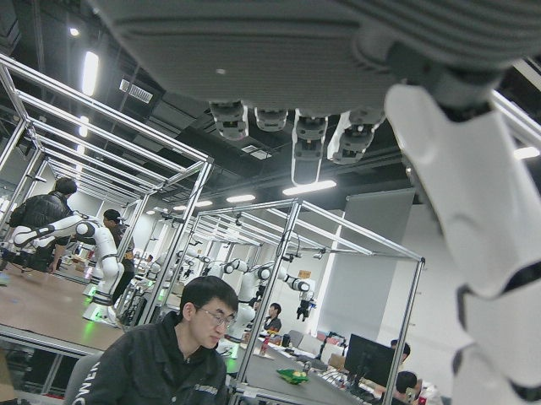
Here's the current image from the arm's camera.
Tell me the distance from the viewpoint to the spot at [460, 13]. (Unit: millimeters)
74 mm

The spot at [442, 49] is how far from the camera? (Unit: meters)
0.080 m

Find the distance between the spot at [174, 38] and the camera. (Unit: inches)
3.7 in

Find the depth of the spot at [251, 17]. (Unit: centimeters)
8.6 cm

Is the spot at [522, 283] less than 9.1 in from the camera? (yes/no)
yes

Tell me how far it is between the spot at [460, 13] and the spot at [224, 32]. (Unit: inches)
2.0 in

